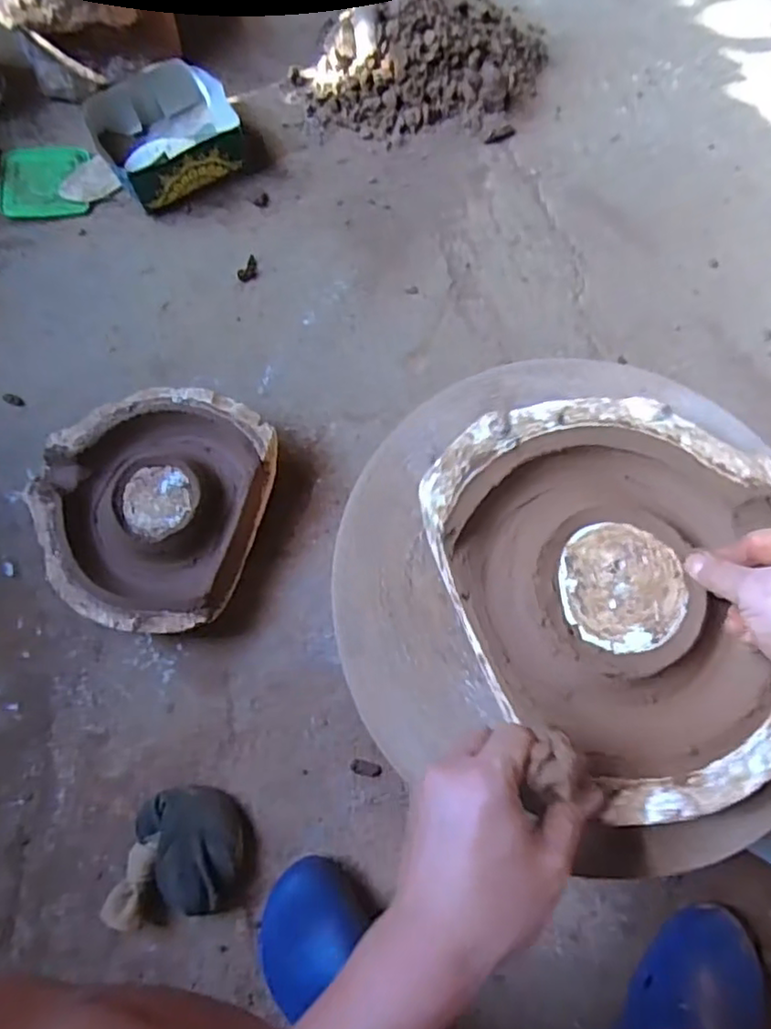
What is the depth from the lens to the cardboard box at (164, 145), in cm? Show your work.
Opposite edges: (99, 153), (223, 87)
Actual size across the line of sight ≈ 21.9 cm
Size in pixels = √((223 - 99)² + (153 - 87)²) = 140 px
Focal length ≈ 630 px
Depth = focal length · actual size / size in pixels = 630 · 21.9 / 140 = 98.5 cm
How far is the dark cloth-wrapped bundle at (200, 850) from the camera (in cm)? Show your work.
Opposite edges: (193, 786), (193, 916)
Actual size across the line of sight ≈ 14.1 cm
Size in pixels = 916 - 786 = 130 px
Depth = focal length · actual size / size in pixels = 630 · 14.1 / 130 = 68.3 cm
